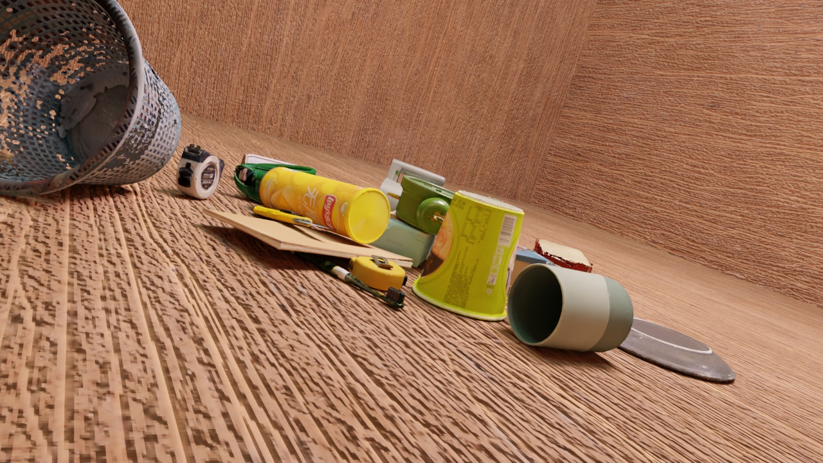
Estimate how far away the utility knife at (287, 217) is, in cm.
75.4
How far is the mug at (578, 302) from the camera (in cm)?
61.8
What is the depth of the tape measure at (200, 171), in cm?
81.2
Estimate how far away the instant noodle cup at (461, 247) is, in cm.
66.3
